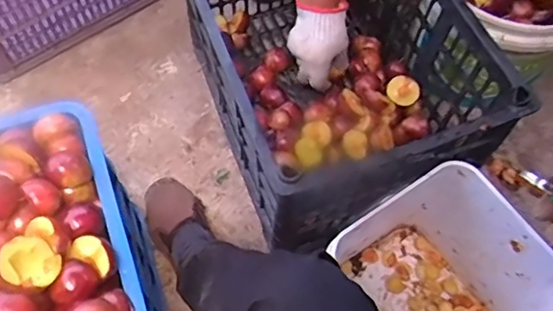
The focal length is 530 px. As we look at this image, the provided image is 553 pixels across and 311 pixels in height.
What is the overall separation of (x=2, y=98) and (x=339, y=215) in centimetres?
68.5

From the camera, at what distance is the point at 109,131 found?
0.975m

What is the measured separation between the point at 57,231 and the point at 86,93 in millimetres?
564

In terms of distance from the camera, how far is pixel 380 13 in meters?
0.979

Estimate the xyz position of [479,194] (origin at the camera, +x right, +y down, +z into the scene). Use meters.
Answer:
(0.254, 0.048, 0.701)

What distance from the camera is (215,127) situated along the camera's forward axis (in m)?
0.983

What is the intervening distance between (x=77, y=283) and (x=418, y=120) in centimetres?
61.8

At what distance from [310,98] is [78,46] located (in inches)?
19.41

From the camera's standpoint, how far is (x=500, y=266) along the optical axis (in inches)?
29.47

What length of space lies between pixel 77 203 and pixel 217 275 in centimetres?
33.0

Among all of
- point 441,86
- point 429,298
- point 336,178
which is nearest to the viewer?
point 336,178

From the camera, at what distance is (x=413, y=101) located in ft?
2.987

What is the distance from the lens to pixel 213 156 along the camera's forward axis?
0.950 meters

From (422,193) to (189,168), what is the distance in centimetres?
39.0

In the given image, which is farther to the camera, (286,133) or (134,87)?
(134,87)

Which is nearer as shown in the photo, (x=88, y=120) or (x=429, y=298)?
(x=88, y=120)

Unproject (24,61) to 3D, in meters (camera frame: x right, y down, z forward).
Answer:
(-0.489, -0.183, 0.991)

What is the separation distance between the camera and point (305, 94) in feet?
3.230

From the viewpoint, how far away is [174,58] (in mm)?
1042

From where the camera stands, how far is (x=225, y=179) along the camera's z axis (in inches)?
36.63

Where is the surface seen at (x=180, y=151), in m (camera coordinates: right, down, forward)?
(-0.174, -0.009, 0.946)

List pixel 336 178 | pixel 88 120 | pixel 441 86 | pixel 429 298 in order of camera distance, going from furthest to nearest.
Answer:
pixel 441 86 > pixel 429 298 > pixel 336 178 > pixel 88 120

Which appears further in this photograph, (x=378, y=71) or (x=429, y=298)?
(x=378, y=71)
